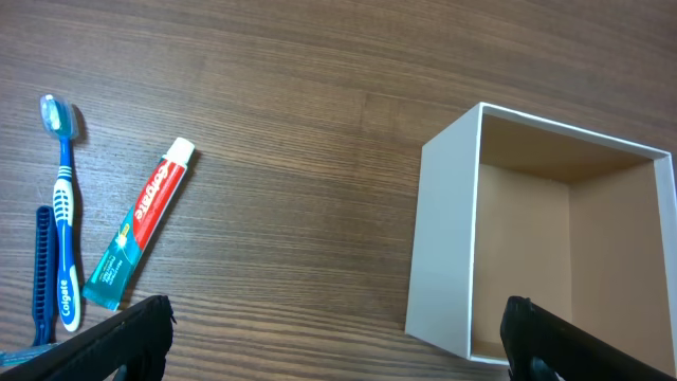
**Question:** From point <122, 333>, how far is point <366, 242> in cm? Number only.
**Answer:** 26

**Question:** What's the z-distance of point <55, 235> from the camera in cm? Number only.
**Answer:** 27

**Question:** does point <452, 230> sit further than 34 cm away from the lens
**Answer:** nope

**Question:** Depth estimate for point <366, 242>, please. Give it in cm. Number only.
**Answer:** 32

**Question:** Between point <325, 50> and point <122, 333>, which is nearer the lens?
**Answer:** point <122, 333>

